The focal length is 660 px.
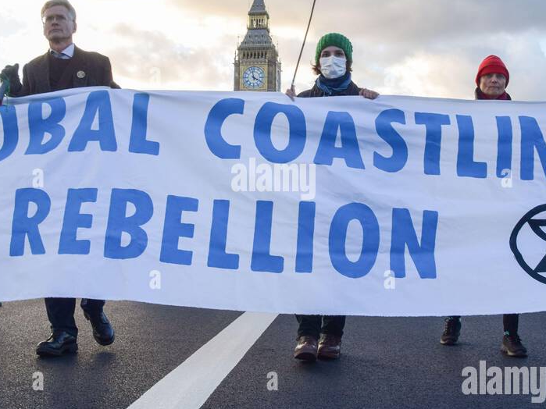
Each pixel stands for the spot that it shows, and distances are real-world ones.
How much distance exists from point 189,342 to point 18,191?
1755 millimetres

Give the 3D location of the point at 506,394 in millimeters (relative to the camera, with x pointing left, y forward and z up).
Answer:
(-1306, 3697, -1064)

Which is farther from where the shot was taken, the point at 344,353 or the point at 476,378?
the point at 344,353

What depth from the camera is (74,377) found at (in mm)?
3877

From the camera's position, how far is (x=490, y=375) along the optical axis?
162 inches

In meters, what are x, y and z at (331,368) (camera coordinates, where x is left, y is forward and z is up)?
(-0.38, 4.30, -1.07)

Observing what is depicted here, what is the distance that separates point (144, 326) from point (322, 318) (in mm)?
1885

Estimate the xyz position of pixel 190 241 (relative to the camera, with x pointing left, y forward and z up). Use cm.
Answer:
(51, 415, -23)

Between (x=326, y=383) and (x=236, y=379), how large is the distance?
534mm

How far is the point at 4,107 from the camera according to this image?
4.58 metres

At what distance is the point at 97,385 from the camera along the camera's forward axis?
12.1ft

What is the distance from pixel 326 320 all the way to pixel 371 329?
1338 mm

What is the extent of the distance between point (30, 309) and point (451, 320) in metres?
4.20

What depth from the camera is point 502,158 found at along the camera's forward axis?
4.51 m

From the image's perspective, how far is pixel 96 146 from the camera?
4.40m

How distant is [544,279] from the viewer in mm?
4144

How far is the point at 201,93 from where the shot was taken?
461cm

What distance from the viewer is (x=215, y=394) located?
11.7 feet

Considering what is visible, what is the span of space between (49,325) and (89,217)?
201cm
